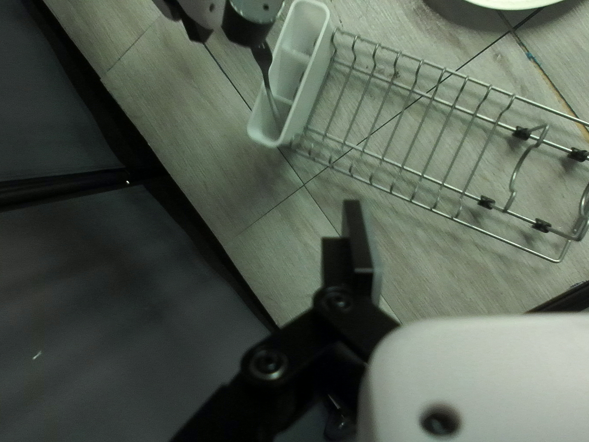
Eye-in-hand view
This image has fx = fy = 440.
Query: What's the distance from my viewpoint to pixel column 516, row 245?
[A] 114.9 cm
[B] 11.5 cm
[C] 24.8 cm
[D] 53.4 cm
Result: D
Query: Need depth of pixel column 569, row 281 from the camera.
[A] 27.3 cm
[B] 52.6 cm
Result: B
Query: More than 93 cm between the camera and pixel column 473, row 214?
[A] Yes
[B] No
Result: B
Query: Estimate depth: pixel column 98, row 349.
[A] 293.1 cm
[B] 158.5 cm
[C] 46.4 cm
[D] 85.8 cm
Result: C
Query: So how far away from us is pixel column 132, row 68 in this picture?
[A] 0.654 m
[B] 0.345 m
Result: A
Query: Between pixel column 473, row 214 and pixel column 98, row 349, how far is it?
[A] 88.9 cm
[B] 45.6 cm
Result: B
